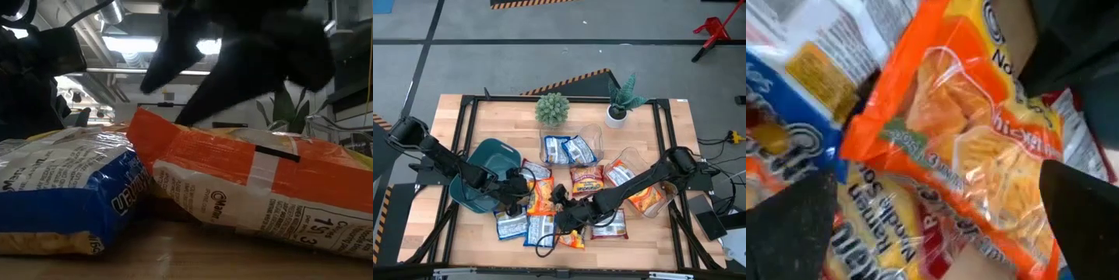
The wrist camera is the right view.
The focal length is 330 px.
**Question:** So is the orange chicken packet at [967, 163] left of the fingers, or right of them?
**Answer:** right

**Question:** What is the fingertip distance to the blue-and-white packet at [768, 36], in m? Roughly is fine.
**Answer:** 0.07

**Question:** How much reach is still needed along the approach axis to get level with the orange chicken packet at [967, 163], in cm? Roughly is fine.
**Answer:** 3

